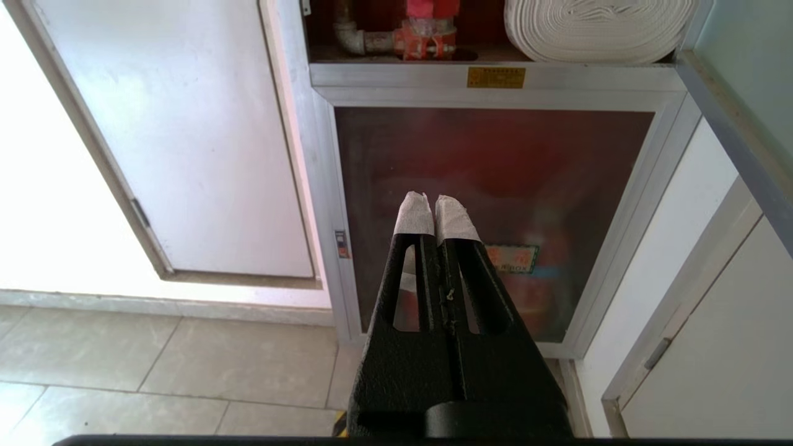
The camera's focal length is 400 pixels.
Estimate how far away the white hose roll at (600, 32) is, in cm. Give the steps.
Actual span: about 26.6 cm
Endpoints: (507, 32), (683, 32)
Apparent span = 683 - 507 = 176 px
Distance = focal length * actual span / apparent span = 400 * 26.6 / 176 = 60.5 cm
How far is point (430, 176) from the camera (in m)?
0.787
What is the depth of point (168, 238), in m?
1.267
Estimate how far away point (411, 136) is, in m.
0.735
